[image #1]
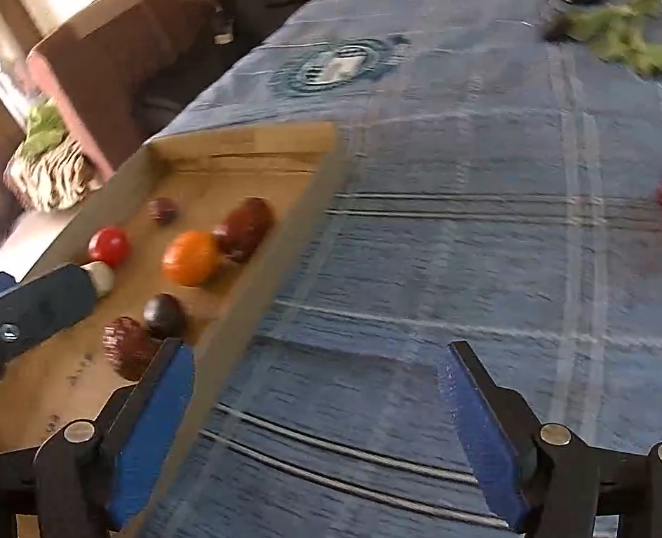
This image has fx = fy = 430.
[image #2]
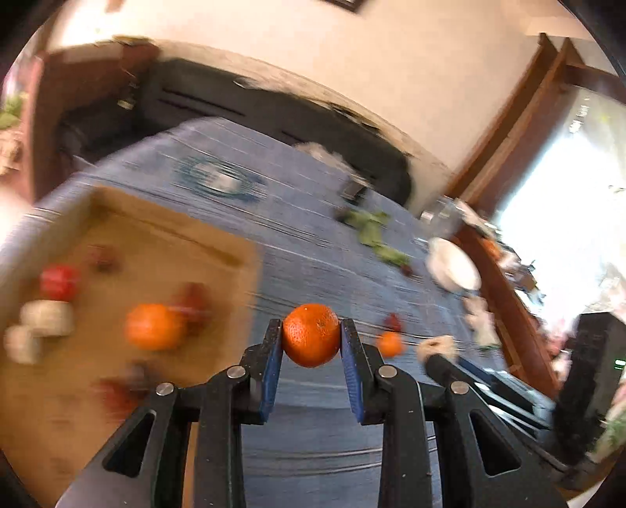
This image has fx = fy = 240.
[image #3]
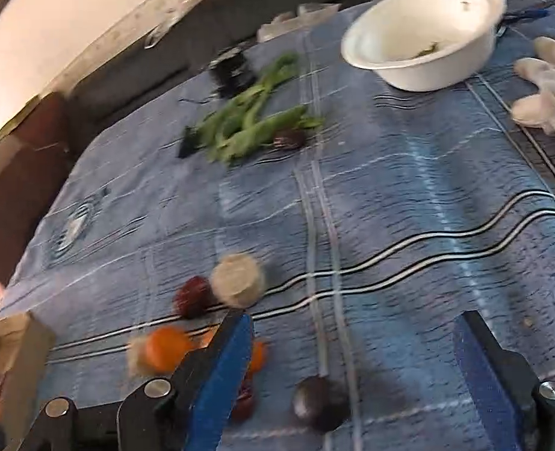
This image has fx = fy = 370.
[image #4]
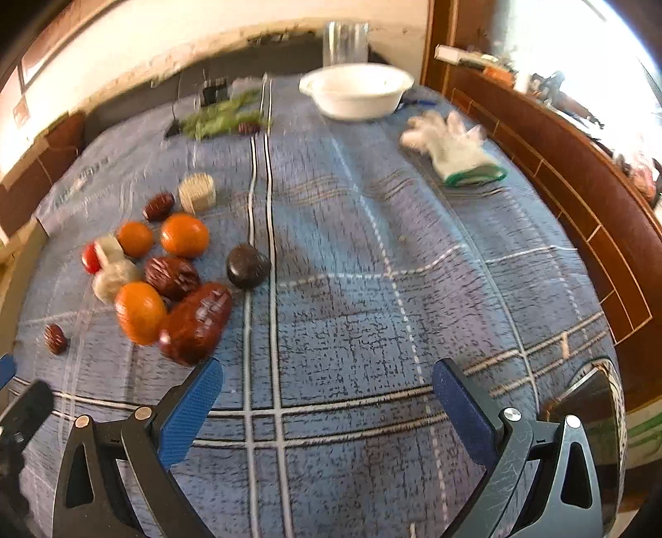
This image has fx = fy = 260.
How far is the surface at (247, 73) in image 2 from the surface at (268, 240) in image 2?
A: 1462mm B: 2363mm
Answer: A
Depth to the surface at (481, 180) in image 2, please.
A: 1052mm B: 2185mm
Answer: A
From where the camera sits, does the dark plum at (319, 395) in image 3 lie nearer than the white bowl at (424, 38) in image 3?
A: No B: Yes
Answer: B
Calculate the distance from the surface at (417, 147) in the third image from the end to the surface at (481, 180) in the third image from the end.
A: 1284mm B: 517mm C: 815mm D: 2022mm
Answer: B
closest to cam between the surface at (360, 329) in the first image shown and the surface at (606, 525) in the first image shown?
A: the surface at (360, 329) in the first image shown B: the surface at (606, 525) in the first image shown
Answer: B
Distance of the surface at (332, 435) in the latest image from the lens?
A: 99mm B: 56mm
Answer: A
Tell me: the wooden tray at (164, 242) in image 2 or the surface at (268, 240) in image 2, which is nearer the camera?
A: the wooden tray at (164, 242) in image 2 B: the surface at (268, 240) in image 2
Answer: A
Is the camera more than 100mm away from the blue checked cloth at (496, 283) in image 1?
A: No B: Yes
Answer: B
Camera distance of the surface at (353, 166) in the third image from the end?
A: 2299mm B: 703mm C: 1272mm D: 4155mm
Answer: C
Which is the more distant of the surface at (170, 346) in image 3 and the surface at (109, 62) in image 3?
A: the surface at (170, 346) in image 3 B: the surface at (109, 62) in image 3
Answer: B
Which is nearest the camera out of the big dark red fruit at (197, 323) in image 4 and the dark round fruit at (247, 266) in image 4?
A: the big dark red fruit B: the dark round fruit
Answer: A
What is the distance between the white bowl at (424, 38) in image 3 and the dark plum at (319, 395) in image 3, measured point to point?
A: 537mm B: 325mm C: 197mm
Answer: B
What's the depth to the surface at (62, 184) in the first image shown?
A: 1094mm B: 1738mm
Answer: B
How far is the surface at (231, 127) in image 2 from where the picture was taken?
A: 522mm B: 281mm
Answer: A
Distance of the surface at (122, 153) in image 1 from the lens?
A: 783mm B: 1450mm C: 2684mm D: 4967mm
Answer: B
